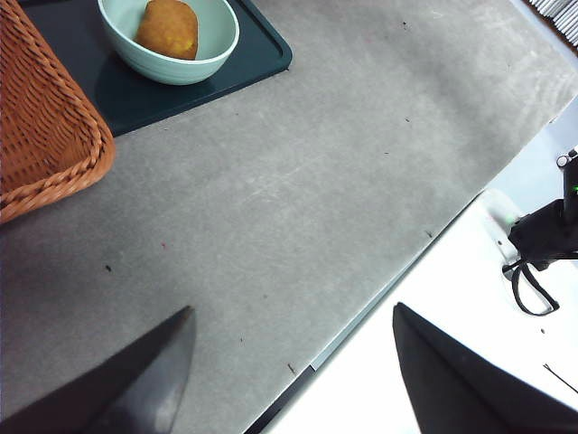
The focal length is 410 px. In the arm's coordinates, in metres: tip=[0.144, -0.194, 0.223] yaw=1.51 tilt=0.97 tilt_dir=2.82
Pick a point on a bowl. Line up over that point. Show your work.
Bowl: at (171, 68)
Where the gripper would land: (191, 409)
Offset right in the image ≈ -0.062 m
Offset up in the image ≈ 0.254 m
Image right, in the arm's axes = (cos(yaw), sin(yaw)) = (cos(1.51), sin(1.51)) = (0.061, 0.998)
Image up, in the arm's axes = (-sin(yaw), cos(yaw)) = (-0.998, 0.061)
Move = offset right * image right + offset up * image up = -0.062 * (0.061, 0.998) + 0.254 * (-0.998, 0.061) = (-0.257, -0.046) m
Target = tip + move = (0.144, -0.194) + (-0.257, -0.046) = (-0.113, -0.240) m
Distance to move = sqrt((-0.257)^2 + (-0.046)^2) = 0.261 m
Lined up to begin with (within 0.02 m)? 0.261 >= 0.02, so no
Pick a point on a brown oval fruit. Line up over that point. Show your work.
Brown oval fruit: at (169, 27)
Where the gripper would land: (191, 409)
Offset right in the image ≈ -0.070 m
Offset up in the image ≈ 0.296 m
Image right, in the arm's axes = (cos(yaw), sin(yaw)) = (cos(1.51), sin(1.51)) = (0.061, 0.998)
Image up, in the arm's axes = (-sin(yaw), cos(yaw)) = (-0.998, 0.061)
Move = offset right * image right + offset up * image up = -0.070 * (0.061, 0.998) + 0.296 * (-0.998, 0.061) = (-0.300, -0.052) m
Target = tip + move = (0.144, -0.194) + (-0.300, -0.052) = (-0.156, -0.246) m
Distance to move = sqrt((-0.300)^2 + (-0.052)^2) = 0.304 m
Lined up to begin with (within 0.02 m)? 0.304 >= 0.02, so no
